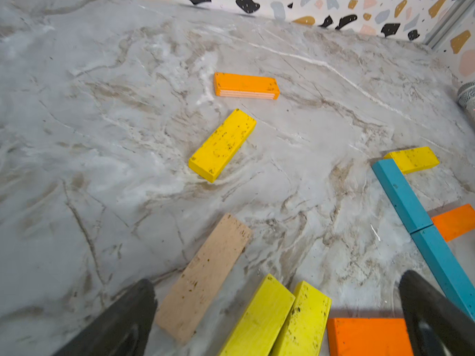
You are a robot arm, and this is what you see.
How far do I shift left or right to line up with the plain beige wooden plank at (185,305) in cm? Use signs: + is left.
5.9
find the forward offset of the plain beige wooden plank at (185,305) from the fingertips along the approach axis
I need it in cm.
4.2
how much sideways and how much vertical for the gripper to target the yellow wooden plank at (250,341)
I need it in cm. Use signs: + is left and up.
1.3, -9.8
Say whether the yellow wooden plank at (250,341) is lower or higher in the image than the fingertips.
lower
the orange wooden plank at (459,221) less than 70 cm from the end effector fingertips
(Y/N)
Y
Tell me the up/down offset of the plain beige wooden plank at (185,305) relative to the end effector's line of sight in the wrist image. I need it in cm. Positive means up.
-7.6
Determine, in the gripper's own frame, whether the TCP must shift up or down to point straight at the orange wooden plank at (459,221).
down
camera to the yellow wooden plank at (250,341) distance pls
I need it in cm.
16.7
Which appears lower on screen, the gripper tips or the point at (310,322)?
the point at (310,322)
